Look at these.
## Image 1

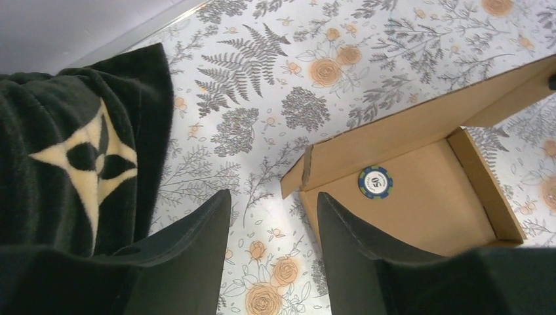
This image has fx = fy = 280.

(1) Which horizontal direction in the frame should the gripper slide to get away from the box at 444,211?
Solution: left
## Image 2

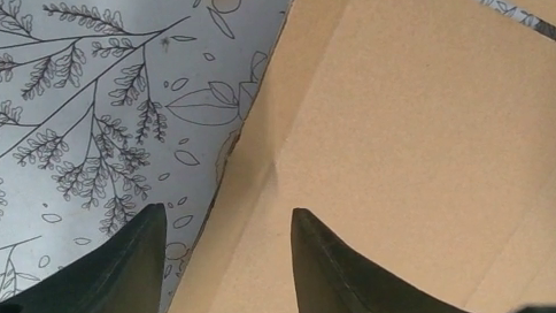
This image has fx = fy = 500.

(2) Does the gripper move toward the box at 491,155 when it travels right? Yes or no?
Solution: yes
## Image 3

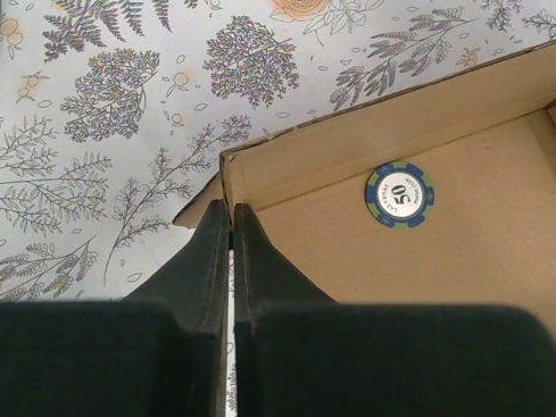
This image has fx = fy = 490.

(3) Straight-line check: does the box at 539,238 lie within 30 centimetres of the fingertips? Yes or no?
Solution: yes
